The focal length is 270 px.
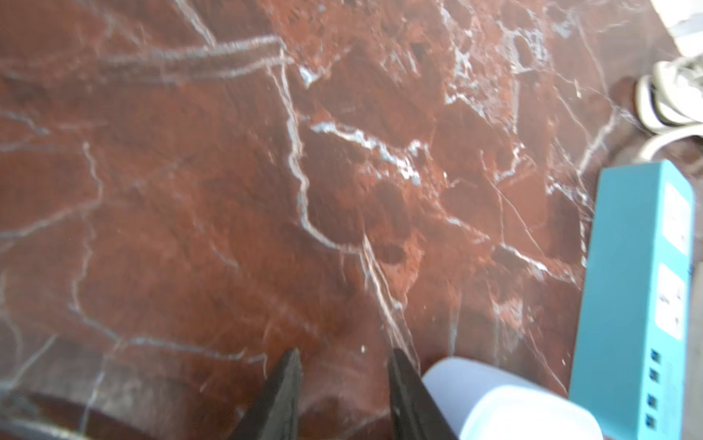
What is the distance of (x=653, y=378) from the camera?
0.157m

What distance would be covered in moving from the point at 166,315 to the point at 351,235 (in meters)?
0.068

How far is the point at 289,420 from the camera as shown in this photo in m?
0.084

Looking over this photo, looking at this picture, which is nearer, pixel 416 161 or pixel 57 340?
pixel 57 340

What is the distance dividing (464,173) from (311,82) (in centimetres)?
8.8

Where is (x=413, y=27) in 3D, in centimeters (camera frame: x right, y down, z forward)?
(3.0, -8.9, 13.1)

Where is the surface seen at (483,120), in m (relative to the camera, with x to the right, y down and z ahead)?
(0.072, -0.051, 0.150)

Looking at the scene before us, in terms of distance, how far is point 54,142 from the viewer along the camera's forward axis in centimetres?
7.3

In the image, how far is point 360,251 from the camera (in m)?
0.114

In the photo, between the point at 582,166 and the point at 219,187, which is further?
the point at 582,166

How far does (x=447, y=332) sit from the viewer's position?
0.432ft

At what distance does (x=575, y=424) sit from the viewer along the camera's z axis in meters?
0.121

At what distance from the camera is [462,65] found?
0.476ft

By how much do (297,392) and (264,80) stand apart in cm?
10.6

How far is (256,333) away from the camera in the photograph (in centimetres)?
9.5

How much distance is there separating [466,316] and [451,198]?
0.056 meters

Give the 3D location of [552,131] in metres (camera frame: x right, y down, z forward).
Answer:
(0.130, -0.054, 0.177)

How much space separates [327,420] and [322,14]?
15.2 centimetres

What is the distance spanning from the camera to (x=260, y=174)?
9.7cm

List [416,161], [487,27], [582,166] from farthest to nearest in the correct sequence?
[582,166] > [487,27] > [416,161]

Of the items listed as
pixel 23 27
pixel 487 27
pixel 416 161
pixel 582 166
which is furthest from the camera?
pixel 582 166

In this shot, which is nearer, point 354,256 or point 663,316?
point 354,256

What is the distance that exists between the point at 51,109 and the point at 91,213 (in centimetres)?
2.9
